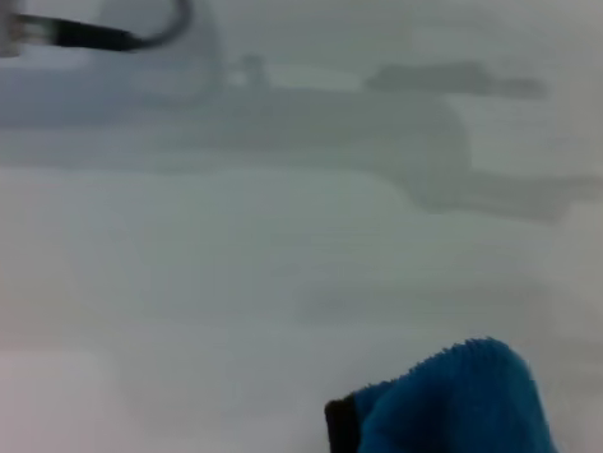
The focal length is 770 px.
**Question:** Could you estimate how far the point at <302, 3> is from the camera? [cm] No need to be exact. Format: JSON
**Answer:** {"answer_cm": 37}

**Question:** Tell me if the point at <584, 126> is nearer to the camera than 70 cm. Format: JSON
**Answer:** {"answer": true}

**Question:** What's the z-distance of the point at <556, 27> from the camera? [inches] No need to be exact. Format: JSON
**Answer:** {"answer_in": 15}

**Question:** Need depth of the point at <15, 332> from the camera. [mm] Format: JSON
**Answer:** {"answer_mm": 237}

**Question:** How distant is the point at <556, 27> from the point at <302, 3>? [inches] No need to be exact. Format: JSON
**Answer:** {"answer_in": 5}

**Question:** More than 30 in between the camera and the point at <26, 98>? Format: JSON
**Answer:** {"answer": false}

